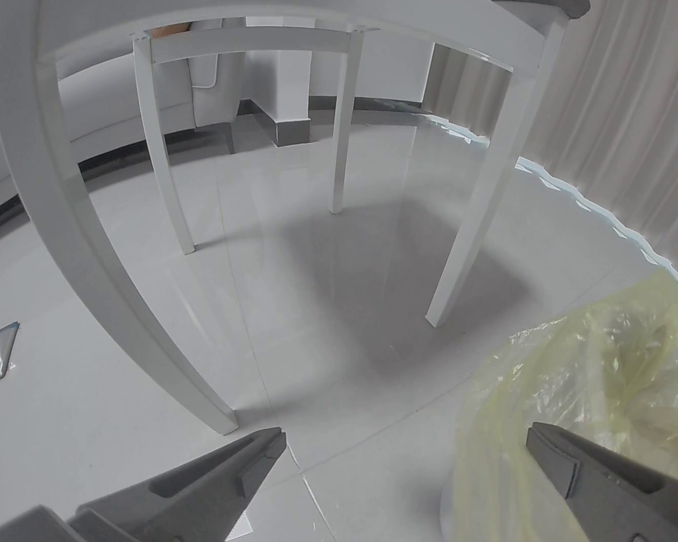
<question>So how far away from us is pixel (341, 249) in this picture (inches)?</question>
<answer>21.2 inches</answer>
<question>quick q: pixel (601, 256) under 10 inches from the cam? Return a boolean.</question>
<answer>false</answer>
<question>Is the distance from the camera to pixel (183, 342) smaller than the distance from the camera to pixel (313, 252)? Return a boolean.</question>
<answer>true</answer>
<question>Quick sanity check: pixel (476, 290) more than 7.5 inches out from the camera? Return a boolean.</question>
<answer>true</answer>
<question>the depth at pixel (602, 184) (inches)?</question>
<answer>32.7 inches</answer>
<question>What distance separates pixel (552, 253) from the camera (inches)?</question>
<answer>22.7 inches</answer>
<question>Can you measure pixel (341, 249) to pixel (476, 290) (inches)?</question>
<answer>11.0 inches</answer>
